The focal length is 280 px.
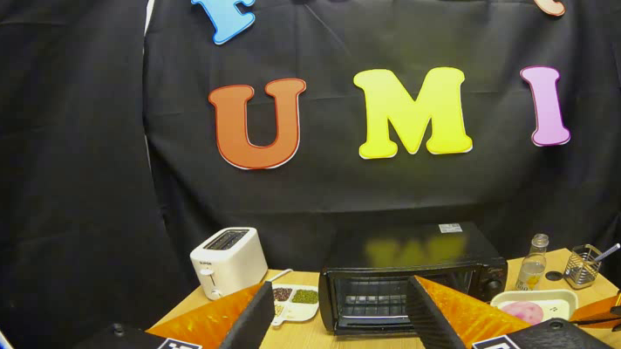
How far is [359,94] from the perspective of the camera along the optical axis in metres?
0.74

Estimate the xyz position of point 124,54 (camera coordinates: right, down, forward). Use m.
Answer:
(-0.596, -0.408, 0.648)

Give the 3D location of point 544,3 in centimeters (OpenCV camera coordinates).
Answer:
(79.6, -68.4, 51.8)

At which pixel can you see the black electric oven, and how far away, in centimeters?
(406,249), 46.3 centimeters

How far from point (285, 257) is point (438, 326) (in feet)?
2.49

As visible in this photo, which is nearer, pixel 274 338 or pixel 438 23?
pixel 274 338

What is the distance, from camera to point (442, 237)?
48.7cm

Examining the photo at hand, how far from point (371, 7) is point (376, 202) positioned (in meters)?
0.67

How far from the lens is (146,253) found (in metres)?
0.74

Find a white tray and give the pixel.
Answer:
(536,304)

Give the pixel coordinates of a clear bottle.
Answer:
(532, 263)

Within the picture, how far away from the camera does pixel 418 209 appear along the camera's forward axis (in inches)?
28.19

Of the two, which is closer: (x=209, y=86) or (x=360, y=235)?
(x=360, y=235)

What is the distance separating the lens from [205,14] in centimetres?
76.0

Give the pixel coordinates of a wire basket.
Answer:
(582,267)

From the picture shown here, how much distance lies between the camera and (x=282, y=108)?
0.77 metres

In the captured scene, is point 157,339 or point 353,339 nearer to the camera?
point 157,339

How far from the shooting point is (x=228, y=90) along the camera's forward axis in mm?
779

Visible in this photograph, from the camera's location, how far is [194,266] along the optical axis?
563mm

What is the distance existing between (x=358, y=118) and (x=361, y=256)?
0.44 meters

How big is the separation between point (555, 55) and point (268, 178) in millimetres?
1024

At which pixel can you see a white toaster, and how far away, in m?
(228, 261), 0.564 m
